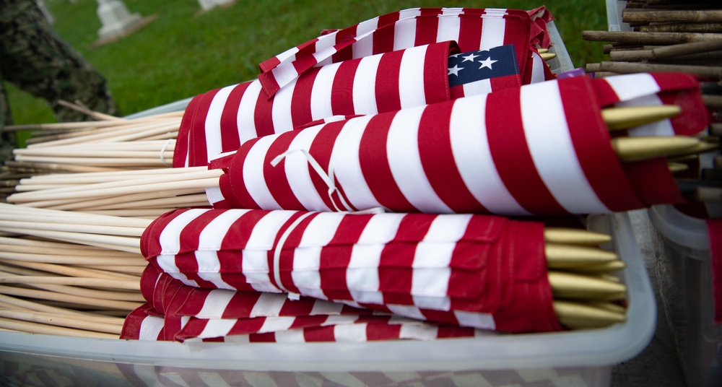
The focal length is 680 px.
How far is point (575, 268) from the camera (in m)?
0.439
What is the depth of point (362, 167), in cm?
50.7
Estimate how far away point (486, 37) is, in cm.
67.1
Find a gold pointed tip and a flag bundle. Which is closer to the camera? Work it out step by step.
Gold pointed tip: at (652, 146), depth: about 41.2 cm
Flag bundle: at (470, 153), depth: about 46.2 cm
Depths: 41.2 < 46.2
Closer to the camera: gold pointed tip
